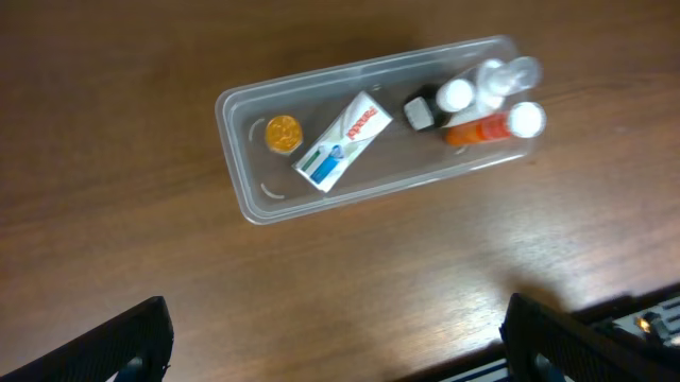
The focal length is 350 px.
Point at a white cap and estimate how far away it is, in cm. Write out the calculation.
Pixel: (457, 91)
Endpoints: (437, 104), (473, 86)
Size in pixels = √((473 − 437)² + (104 − 86)²) = 40 px
Real size ≈ 3.9 cm
Distance from the camera = focal length × real size / size in pixels = 350 × 3.9 / 40 = 34.1 cm
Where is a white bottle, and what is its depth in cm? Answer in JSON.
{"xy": [502, 79], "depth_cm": 34.1}
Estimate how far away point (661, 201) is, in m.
0.53
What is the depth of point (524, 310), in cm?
8.7
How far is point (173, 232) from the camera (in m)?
0.41
